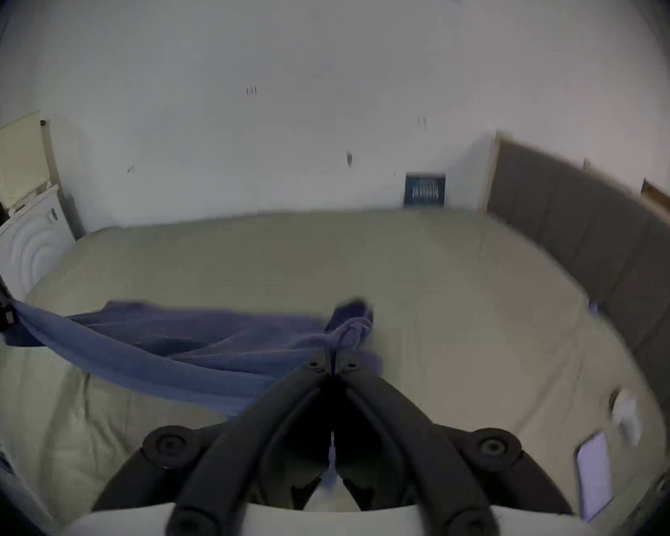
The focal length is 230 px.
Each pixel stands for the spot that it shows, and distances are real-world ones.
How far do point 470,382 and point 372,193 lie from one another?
0.752 metres

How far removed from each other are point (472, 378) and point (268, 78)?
0.985 meters

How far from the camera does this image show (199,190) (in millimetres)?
836

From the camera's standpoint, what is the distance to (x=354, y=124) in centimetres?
71.9

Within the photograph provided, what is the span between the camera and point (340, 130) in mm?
733

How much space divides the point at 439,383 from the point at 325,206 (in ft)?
2.491

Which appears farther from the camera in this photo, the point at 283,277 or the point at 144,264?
the point at 144,264

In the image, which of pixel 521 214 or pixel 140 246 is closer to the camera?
pixel 521 214

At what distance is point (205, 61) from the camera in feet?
1.737

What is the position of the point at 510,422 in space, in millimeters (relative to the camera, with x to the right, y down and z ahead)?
(249, 228, 225)

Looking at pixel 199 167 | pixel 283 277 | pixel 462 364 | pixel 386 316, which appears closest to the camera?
pixel 462 364

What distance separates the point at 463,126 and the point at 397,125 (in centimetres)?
28.0

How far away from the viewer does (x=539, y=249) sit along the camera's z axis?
1.701ft

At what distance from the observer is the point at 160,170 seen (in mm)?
766

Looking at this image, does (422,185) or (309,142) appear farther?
(422,185)

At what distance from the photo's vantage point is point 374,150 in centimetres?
77.8

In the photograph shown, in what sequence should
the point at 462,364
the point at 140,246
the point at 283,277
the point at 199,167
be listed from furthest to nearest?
the point at 199,167 > the point at 140,246 > the point at 283,277 > the point at 462,364

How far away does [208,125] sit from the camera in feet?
2.245

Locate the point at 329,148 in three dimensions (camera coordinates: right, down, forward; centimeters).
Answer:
(-2.2, -43.1, 77.1)

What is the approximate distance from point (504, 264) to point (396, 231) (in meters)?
0.335

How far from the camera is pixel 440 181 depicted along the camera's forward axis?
0.842 meters

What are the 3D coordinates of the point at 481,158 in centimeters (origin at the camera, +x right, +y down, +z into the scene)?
(61.2, -44.4, 76.8)

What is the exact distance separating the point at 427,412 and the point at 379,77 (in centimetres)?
92.3
